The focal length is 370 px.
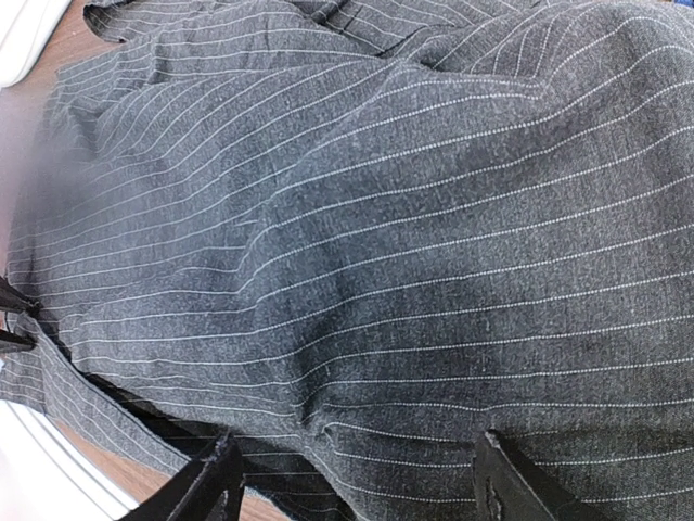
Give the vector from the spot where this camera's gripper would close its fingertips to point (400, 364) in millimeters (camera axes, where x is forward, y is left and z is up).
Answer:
(35, -16, 17)

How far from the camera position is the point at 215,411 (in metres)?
0.17

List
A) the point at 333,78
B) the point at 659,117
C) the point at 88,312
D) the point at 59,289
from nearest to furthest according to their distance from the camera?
the point at 659,117, the point at 333,78, the point at 88,312, the point at 59,289

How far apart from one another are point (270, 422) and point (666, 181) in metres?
0.18

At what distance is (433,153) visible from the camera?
118mm

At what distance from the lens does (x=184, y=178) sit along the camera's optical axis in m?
0.19

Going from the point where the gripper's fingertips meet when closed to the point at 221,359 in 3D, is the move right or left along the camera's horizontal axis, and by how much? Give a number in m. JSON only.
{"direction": "left", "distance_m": 0.062}

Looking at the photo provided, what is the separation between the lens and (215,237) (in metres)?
0.18

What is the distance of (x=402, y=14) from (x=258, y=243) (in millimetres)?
157

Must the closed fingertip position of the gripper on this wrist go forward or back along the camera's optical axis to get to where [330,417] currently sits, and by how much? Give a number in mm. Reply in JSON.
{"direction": "forward", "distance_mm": 42}

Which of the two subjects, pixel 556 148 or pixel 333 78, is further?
pixel 333 78

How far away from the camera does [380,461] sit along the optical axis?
11.3 centimetres

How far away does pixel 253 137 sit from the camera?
0.544ft

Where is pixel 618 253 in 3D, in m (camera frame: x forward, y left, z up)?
(0.092, -0.081, 0.002)

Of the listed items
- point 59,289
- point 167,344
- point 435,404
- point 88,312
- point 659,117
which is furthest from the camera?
point 59,289

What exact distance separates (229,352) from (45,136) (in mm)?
354

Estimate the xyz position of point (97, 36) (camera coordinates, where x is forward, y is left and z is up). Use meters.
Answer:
(0.284, 0.280, 0.243)

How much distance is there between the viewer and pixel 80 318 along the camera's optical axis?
0.678 feet

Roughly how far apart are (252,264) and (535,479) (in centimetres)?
13.7

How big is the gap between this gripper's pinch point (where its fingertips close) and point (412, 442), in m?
0.03

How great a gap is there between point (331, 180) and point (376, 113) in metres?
0.03

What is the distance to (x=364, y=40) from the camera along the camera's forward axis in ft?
0.62

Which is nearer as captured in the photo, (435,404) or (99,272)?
(435,404)

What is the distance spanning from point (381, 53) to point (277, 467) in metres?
0.22

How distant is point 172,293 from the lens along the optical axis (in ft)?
0.60

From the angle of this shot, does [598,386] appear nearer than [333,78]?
Yes

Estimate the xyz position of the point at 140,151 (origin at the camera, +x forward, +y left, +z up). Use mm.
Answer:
(212, 142, 72)
